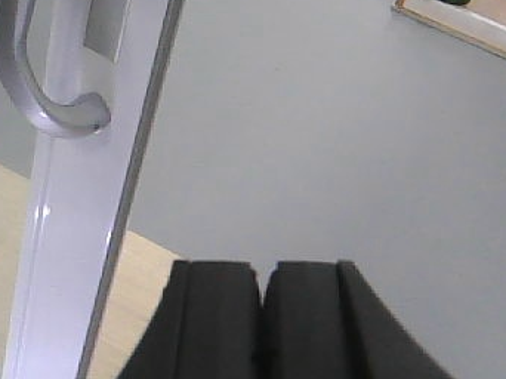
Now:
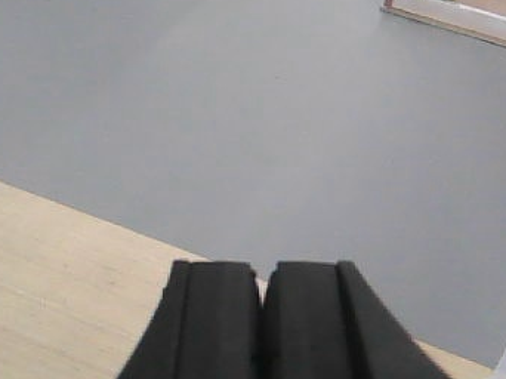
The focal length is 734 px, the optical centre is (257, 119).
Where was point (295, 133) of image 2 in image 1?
[288, 132]
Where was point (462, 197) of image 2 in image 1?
[450, 218]
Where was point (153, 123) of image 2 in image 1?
hidden
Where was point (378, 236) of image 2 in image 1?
[360, 250]
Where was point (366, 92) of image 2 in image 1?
[365, 95]
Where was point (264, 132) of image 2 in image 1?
[256, 127]
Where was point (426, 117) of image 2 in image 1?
[424, 129]
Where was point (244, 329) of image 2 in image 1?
on the gripper
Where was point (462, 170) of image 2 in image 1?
[453, 190]
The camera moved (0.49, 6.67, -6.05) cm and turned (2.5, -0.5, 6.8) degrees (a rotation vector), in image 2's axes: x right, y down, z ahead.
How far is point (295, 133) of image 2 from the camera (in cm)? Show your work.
In image 1: (288, 132)
Lens distortion: small
Corrected for the turn = (288, 132) rotated by (-2.5, 0.5, -6.8) degrees = (298, 160)
Parallax in y = 160 − 133 = 27 px
Pixels from centre = 160 − 119 = 41 px
Depth = (focal length × move down − pixels from centre × move ahead) / parallax = (734 × 6.67 − 41 × (-6.05)) / 27 = (4895.78 − (-248.05)) / 27 = 5143.83 / 27 = 190.5 cm
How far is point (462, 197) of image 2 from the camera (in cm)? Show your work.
In image 1: (450, 218)
Lens distortion: small
Corrected for the turn = (450, 218) rotated by (-2.5, 0.5, -6.8) degrees = (470, 227)
Parallax in y = 227 − 197 = 30 px
Pixels from centre = 227 − 119 = 108 px
Depth = (focal length × move down − pixels from centre × move ahead) / parallax = (734 × 6.67 − 108 × (-6.05)) / 30 = (4895.78 − (-653.4)) / 30 = 5549.18 / 30 = 185.0 cm
